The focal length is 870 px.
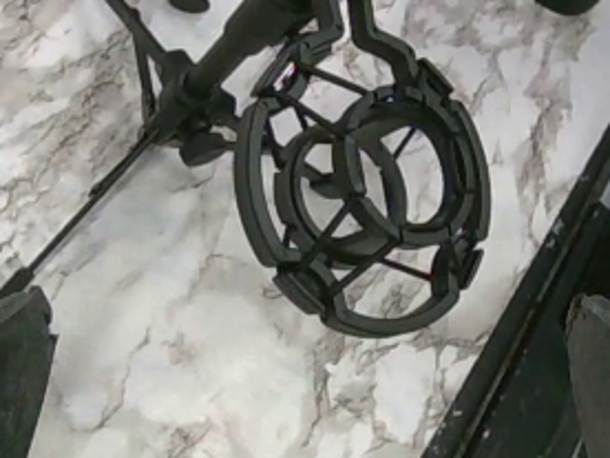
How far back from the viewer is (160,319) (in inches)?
16.70

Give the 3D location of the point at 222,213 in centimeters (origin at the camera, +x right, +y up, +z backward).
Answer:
(-4.3, 0.8, -45.8)

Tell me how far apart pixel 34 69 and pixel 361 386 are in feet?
0.768

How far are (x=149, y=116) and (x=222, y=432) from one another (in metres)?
0.160

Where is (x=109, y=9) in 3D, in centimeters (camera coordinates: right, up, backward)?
(-10.3, 11.6, -46.0)

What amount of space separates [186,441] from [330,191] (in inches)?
7.58

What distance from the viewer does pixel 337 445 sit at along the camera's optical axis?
0.451 meters

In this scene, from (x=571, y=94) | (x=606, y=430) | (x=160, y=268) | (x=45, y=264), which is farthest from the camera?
(x=571, y=94)

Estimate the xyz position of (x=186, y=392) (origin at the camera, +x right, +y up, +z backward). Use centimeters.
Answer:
(-5.6, -7.8, -42.0)

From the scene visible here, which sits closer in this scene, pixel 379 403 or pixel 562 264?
pixel 379 403

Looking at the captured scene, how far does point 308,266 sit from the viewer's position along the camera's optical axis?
0.853 feet

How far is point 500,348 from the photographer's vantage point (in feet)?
1.722

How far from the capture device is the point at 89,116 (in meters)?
0.437

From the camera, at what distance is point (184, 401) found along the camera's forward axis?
0.418 metres

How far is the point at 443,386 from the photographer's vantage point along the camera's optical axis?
0.495m

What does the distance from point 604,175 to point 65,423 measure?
1.374 feet

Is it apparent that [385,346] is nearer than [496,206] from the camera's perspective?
Yes

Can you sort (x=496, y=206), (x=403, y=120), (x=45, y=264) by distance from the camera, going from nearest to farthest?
(x=403, y=120) < (x=45, y=264) < (x=496, y=206)

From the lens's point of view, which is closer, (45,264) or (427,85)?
(427,85)

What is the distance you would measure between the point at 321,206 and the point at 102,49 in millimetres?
223

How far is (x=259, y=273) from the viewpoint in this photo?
1.505 ft

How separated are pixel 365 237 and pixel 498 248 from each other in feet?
0.998

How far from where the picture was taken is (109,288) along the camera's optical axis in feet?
1.365
